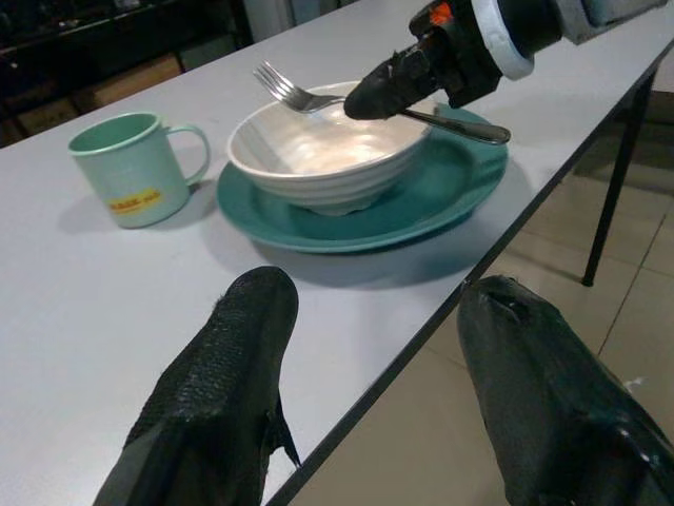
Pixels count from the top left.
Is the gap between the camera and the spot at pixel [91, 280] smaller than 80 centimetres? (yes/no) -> Yes.
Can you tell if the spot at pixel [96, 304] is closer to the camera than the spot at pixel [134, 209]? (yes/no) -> Yes.
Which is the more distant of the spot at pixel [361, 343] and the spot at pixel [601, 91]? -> The spot at pixel [601, 91].
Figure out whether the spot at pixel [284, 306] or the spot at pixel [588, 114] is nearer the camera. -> The spot at pixel [284, 306].
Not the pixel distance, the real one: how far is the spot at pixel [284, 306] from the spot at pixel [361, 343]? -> 16.2 centimetres.
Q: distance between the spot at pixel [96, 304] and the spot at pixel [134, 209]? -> 9.4 centimetres.
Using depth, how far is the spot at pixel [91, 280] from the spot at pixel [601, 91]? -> 50.0 centimetres.
